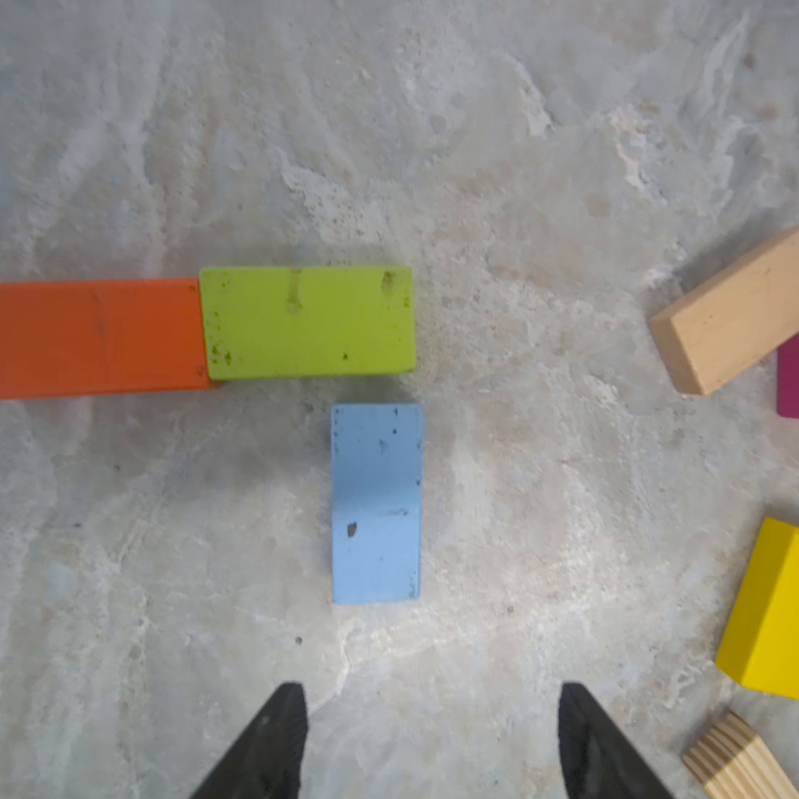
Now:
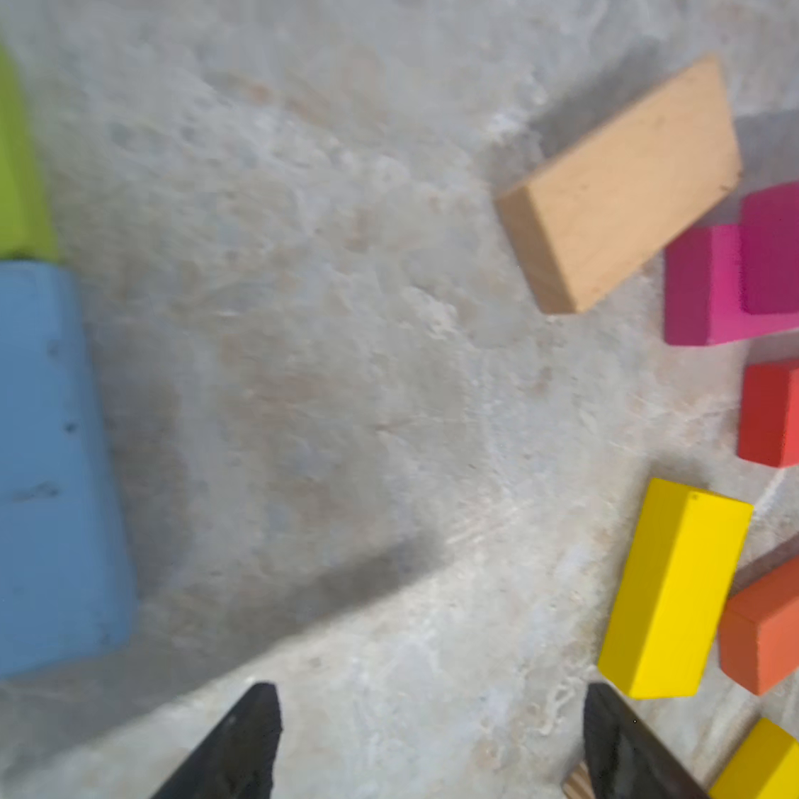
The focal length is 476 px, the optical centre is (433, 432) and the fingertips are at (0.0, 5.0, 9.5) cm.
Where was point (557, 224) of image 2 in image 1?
[689, 340]
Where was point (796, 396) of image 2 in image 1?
out of view
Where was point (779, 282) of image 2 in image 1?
out of view
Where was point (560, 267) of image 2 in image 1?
[691, 366]
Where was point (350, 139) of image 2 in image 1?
[560, 293]
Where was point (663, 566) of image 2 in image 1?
[772, 585]
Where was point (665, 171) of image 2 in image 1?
[773, 302]
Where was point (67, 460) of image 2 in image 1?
[414, 499]
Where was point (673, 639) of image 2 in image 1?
[780, 651]
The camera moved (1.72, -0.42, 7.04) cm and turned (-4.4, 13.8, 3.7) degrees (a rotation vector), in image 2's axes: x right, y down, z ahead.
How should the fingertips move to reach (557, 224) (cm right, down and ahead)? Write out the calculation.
In image 1: (689, 340)
Lens distortion: small
Corrected for the turn = (689, 340) rotated by (4.4, -13.8, -3.7) degrees = (552, 300)
Parallax in y = 300 - 224 = 76 px
Pixels from centre = 300 - 432 = -132 px
Depth = (focal length * move down - pixels from centre * move ahead) / parallax = (476 * (-0.42) - (-132) * 7.04) / 76 = (-199.92 - (-929.28)) / 76 = 729.36 / 76 = 9.6 cm
Right of the camera ≈ 2.5 cm
Down from the camera ≈ -3.9 cm
From the fingertips = (right, down, depth) - fingertips = (2.5, -3.9, 9.6) - (0.0, 5.0, 9.5) = (2.5, -8.9, 0.1) cm
Between the fingers? no
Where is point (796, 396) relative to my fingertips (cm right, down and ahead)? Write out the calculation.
In image 1: out of view, so can't triangulate
Depth by eye ≈ 14.4 cm
Right of the camera = (x - centre x) * depth / focal length = (796 - 433) * 14.4 / 476 = 11.0 cm
Down from the camera = (y - centre y) * depth / focal length = (396 - 432) * 14.4 / 476 = -1.1 cm
From the fingertips = (right, down, depth) - fingertips = (11.0, -1.1, 14.4) - (0.0, 5.0, 9.5) = (11.0, -6.1, 4.9) cm
Between the fingers? no
